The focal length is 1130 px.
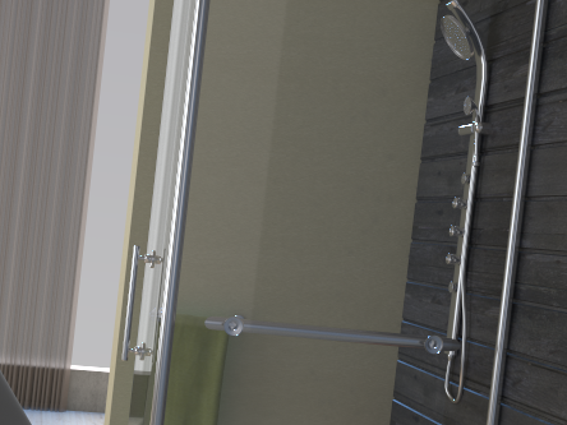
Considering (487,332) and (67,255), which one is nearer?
(487,332)

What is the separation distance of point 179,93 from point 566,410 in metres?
1.16

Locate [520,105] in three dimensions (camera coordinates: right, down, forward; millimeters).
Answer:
(575, -260, 2753)

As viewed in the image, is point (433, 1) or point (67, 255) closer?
point (433, 1)

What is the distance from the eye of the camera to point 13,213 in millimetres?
6926

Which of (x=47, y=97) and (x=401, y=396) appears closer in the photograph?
(x=401, y=396)

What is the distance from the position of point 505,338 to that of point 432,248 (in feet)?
0.96

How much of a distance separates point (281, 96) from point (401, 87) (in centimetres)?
29

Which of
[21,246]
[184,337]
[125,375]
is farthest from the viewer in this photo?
[21,246]

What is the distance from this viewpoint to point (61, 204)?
6.97 m

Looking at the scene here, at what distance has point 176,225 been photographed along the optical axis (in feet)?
8.45

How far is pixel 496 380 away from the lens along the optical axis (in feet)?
9.00

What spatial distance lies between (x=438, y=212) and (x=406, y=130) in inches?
8.3

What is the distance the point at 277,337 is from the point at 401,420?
0.37 m

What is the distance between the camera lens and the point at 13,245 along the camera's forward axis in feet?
22.7

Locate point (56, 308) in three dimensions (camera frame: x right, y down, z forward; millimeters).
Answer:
(-1389, 589, 6963)

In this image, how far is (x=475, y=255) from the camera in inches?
107

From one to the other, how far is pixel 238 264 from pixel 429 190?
49 centimetres

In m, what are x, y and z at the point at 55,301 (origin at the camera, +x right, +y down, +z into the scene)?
(-1.40, 0.55, 6.97)

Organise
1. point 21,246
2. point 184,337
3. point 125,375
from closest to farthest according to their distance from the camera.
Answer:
point 184,337, point 125,375, point 21,246

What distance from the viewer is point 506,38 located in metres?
2.74

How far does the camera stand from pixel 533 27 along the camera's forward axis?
276 centimetres

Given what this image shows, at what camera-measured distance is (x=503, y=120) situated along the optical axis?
274 cm
